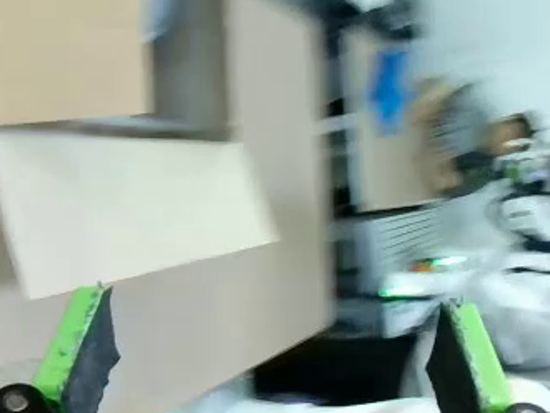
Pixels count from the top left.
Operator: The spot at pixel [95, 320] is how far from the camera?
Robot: roughly 0.13 m
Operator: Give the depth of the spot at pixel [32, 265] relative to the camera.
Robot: roughly 0.39 m
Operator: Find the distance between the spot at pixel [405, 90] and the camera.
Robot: roughly 2.10 m
